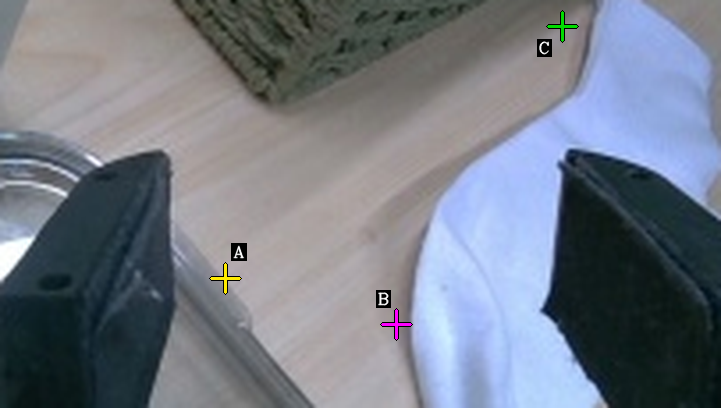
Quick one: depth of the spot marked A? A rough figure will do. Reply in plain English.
The camera sees the spot marked A at a depth of 200 mm.
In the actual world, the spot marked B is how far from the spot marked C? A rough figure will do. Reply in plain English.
The spot marked B and the spot marked C sit about 201 mm from each other.
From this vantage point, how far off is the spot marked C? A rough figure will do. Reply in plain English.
The spot marked C lies at roughly 363 mm from the camera.
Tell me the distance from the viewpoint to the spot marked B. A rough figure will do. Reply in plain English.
From the lens, the spot marked B is about 222 mm away.
